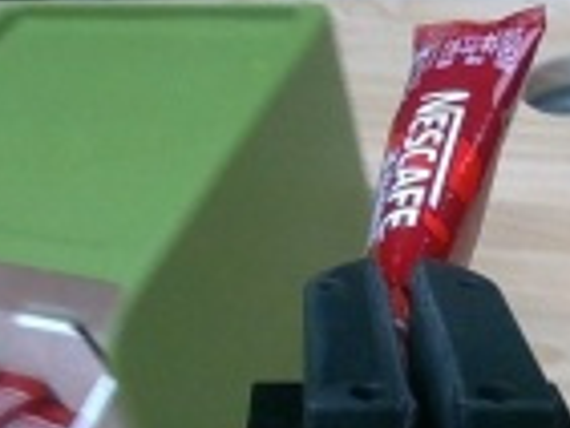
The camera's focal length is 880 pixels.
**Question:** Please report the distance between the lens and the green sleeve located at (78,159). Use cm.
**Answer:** 24.7 cm

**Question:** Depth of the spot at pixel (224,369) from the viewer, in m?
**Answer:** 0.233 m

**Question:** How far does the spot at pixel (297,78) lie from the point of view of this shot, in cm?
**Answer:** 25.6 cm

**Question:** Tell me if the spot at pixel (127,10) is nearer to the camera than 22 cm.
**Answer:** No

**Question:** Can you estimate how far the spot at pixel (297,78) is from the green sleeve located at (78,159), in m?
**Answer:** 0.066 m

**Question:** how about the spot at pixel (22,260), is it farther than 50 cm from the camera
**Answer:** No

